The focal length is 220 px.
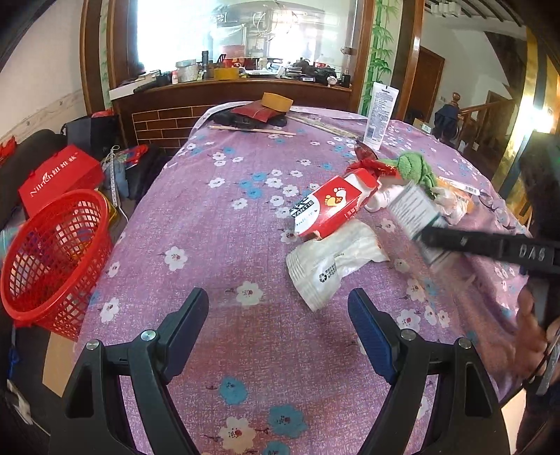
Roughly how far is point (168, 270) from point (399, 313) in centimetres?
21.5

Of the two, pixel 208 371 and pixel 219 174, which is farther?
pixel 219 174

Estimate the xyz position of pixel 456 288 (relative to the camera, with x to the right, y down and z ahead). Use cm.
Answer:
(20.9, 6.5, 18.3)

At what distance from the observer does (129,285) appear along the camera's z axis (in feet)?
0.518

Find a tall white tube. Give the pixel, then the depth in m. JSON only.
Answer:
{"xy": [380, 116], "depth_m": 0.388}

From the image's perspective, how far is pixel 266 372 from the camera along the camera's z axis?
0.421 feet

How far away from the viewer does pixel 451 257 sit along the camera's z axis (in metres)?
0.126

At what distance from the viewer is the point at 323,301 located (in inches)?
5.99

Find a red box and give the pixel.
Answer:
(60,179)

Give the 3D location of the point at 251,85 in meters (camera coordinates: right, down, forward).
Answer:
(-0.109, -0.595, 0.718)

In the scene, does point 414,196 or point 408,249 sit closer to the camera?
point 414,196

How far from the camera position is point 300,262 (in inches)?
6.53

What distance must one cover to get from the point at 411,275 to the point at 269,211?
17.6 cm

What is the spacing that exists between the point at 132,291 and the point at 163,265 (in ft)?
0.133

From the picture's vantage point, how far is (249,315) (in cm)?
16.0

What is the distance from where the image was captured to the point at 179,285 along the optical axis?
0.557 ft

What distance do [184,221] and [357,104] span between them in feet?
3.069

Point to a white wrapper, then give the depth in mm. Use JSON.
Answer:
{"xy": [329, 266], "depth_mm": 157}

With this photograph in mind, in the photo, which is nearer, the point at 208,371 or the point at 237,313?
the point at 208,371

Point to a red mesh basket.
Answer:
[53,252]

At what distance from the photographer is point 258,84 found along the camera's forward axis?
0.716 meters
